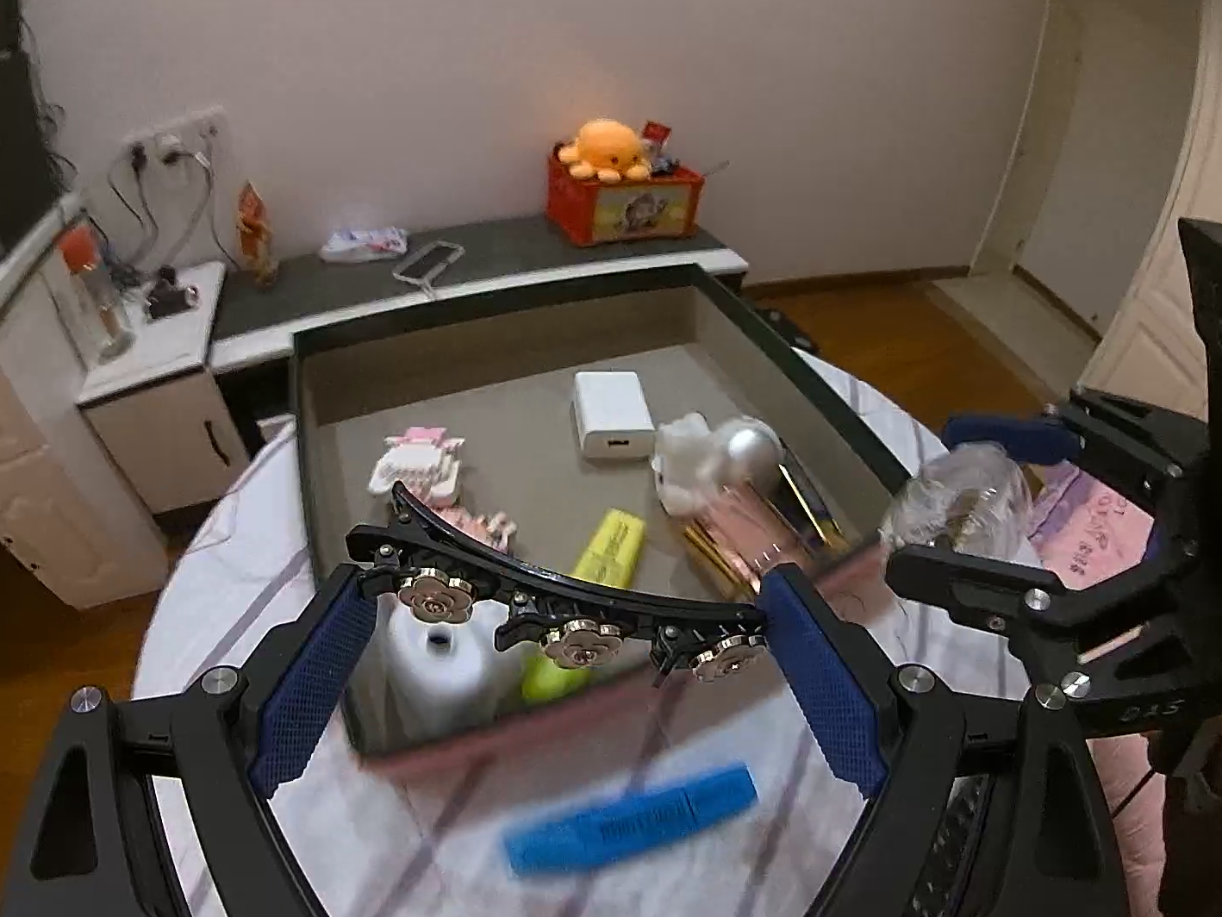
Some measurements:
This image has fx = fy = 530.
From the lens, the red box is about 1110 millimeters away.
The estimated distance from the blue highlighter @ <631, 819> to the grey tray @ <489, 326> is 280 millimeters.
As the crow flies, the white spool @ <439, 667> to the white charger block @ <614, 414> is 175 millimeters.
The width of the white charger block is 44 millimeters.
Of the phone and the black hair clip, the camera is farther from the phone.
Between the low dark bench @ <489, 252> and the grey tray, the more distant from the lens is the low dark bench.
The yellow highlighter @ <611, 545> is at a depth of 249 millimeters.
